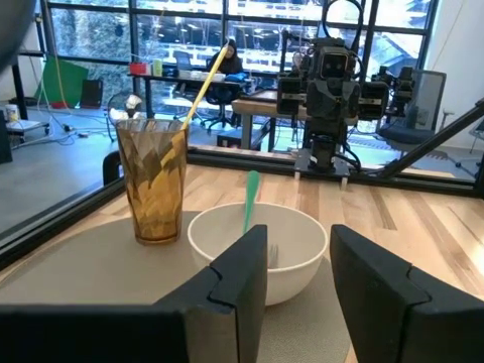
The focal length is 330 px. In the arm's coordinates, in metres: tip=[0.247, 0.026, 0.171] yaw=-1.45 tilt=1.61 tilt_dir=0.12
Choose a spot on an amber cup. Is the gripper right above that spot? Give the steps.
Amber cup: at (153, 139)
Going straight down, the gripper lands: below the picture
Error right in the picture ≈ -0.151 m
Error up in the picture ≈ 0.288 m
Picture right, in the arm's axes = (cos(yaw), sin(yaw)) = (cos(-1.45), sin(-1.45)) = (0.121, -0.993)
Picture up, in the arm's axes = (-sin(yaw), cos(yaw)) = (0.993, 0.121)
Move = error right × picture right + error up × picture up = -0.151 × (0.121, -0.993) + 0.288 × (0.993, 0.121) = (0.268, 0.185) m
New position = tip + move = (0.247, 0.026) + (0.268, 0.185) = (0.515, 0.211) m
Length of the move = √(0.268² + 0.185²) = 0.326 m
Lined up (within 0.02 m)? 0.326 ≥ 0.02, so no
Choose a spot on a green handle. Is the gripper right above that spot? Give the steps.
Green handle: at (252, 176)
Going straight down, the gripper lands: below the picture
Error right in the picture ≈ -0.034 m
Error up in the picture ≈ 0.325 m
Picture right, in the arm's axes = (cos(yaw), sin(yaw)) = (cos(-1.45), sin(-1.45)) = (0.121, -0.993)
Picture up, in the arm's axes = (-sin(yaw), cos(yaw)) = (0.993, 0.121)
Move = error right × picture right + error up × picture up = -0.034 × (0.121, -0.993) + 0.325 × (0.993, 0.121) = (0.319, 0.073) m
New position = tip + move = (0.247, 0.026) + (0.319, 0.073) = (0.566, 0.099) m
Length of the move = √(0.319² + 0.073²) = 0.327 m
Lined up (within 0.02 m)? 0.327 ≥ 0.02, so no
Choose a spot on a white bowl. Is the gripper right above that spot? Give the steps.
White bowl: at (296, 233)
Going straight down, the gripper lands: below the picture
Error right in the picture ≈ 0.026 m
Error up in the picture ≈ 0.269 m
Picture right, in the arm's axes = (cos(yaw), sin(yaw)) = (cos(-1.45), sin(-1.45)) = (0.121, -0.993)
Picture up, in the arm's axes = (-sin(yaw), cos(yaw)) = (0.993, 0.121)
Move = error right × picture right + error up × picture up = 0.026 × (0.121, -0.993) + 0.269 × (0.993, 0.121) = (0.270, 0.007) m
New position = tip + move = (0.247, 0.026) + (0.270, 0.007) = (0.517, 0.033) m
Length of the move = √(0.270² + 0.007²) = 0.270 m
Lined up (within 0.02 m)? 0.270 ≥ 0.02, so no
